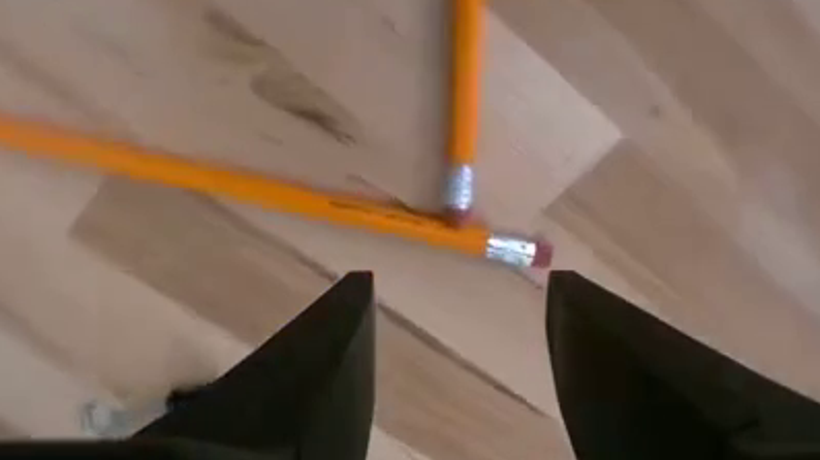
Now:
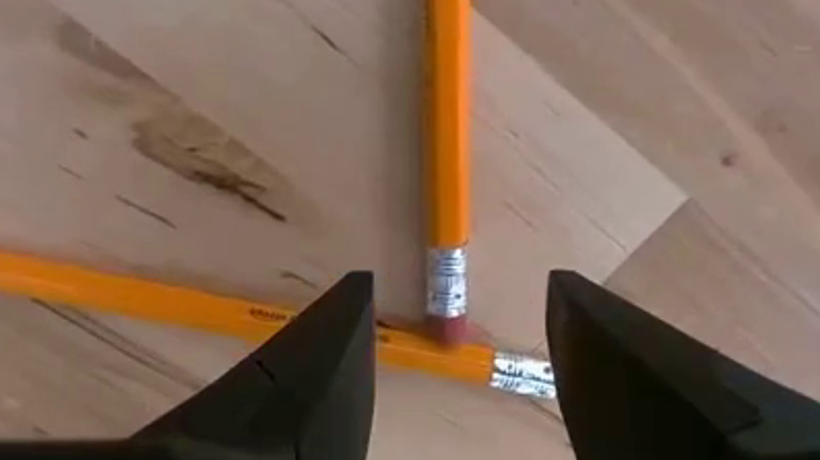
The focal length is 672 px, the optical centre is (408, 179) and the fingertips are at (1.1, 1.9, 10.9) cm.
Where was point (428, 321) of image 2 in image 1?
[444, 211]
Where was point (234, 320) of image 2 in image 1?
[317, 208]
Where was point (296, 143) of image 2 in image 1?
[362, 91]
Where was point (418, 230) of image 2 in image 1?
[441, 150]
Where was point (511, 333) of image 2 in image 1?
[501, 219]
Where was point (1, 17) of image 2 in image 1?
[168, 2]
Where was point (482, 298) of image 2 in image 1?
[482, 197]
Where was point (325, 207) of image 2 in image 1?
[379, 134]
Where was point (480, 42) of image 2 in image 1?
[488, 28]
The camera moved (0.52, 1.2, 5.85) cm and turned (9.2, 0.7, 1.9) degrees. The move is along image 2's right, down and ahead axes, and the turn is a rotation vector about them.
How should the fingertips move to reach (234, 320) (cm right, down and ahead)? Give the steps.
In image 1: (317, 208)
Lens distortion: small
Without the rotation = (317, 208) rotated by (-9.2, -0.7, -1.9) degrees = (310, 321)
Disparity in x = 310 - 234 = 76 px
Pixels from centre = 310 - 408 = -98 px
Depth = (focal length * move right - pixels from centre * move ahead) / disparity = (672 * 0.52 - (-98) * 5.85) / 76 = (349.44 - (-573.3)) / 76 = 922.74 / 76 = 12.1 cm
Right of the camera = (x - centre x) * depth / focal length = (234 - 408) * 12.1 / 672 = -3.1 cm
Down from the camera = (y - centre y) * depth / focal length = (320 - 179) * 12.1 / 672 = 2.5 cm
From the fingertips = (right, down, depth) - fingertips = (-3.1, 2.5, 12.1) - (1.1, 1.9, 10.9) = (-4.2, 0.6, 1.2) cm
Between the fingers? maybe
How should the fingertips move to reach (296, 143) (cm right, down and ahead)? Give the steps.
In image 1: (362, 91)
Lens distortion: small
Without the rotation = (362, 91) rotated by (-9.2, -0.7, -1.9) degrees = (353, 201)
Disparity in y = 201 - 143 = 58 px
Pixels from centre = 201 - 179 = 22 px
Depth = (focal length * move down - pixels from centre * move ahead) / disparity = (672 * 1.2 - 22 * 5.85) / 58 = (806.4 - 128.7) / 58 = 677.7 / 58 = 11.7 cm
Right of the camera = (x - centre x) * depth / focal length = (296 - 408) * 11.7 / 672 = -1.9 cm
Down from the camera = (y - centre y) * depth / focal length = (143 - 179) * 11.7 / 672 = -0.6 cm
From the fingertips = (right, down, depth) - fingertips = (-1.9, -0.6, 11.7) - (1.1, 1.9, 10.9) = (-3.0, -2.5, 0.8) cm
Between the fingers? no
